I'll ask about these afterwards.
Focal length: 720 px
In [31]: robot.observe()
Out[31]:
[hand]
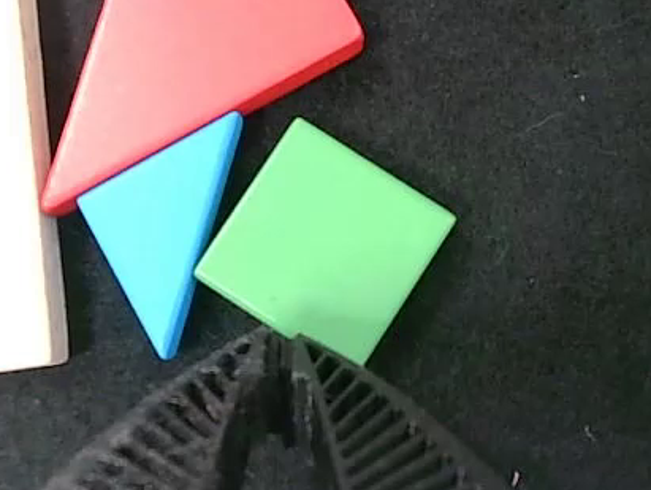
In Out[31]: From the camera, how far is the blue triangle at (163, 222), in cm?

13.0 cm

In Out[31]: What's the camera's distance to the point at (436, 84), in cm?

14.1 cm

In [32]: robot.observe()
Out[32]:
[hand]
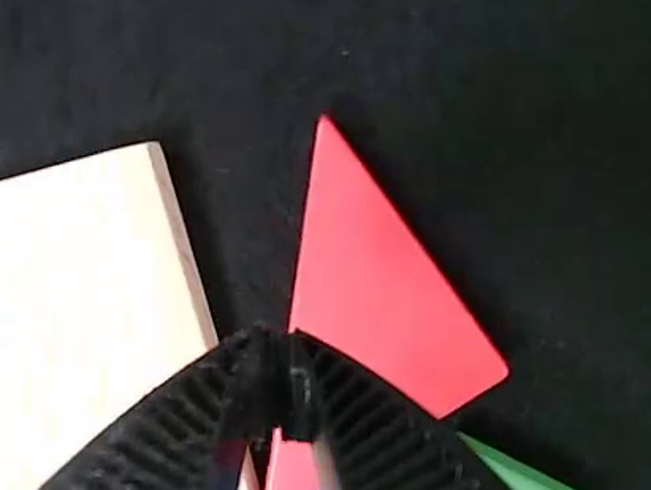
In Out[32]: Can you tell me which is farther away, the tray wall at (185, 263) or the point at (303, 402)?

The tray wall at (185, 263)

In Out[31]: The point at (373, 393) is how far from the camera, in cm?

10.6 cm

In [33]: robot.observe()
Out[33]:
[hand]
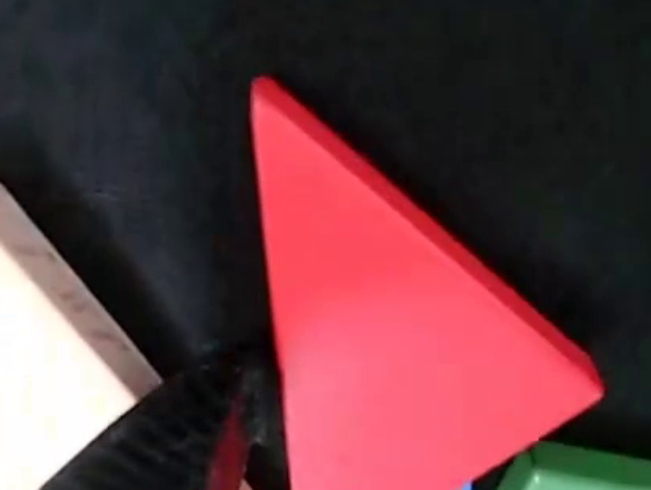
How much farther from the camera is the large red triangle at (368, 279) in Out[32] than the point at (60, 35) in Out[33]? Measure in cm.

6.5 cm

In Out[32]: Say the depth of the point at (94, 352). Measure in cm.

17.4 cm

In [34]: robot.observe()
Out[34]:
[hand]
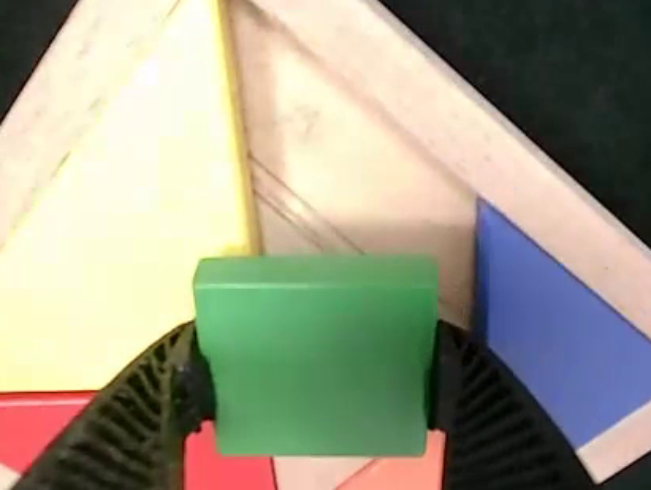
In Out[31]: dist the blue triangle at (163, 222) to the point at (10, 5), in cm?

5.2 cm

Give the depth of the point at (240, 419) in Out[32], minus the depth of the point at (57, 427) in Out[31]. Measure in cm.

-2.8 cm

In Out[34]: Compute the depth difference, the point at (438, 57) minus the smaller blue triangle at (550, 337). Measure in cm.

-2.1 cm

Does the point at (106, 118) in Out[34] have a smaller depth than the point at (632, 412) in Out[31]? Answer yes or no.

Yes

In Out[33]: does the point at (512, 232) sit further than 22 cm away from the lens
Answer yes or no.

No

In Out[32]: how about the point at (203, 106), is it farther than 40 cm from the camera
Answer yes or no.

No

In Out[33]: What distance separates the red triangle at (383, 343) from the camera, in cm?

10.5 cm

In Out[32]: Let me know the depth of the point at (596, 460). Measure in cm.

16.4 cm

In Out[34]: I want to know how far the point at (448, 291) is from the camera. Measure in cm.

12.7 cm

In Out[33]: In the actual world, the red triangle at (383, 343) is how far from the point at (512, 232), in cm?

2.5 cm

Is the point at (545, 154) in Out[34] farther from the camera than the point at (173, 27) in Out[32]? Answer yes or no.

No

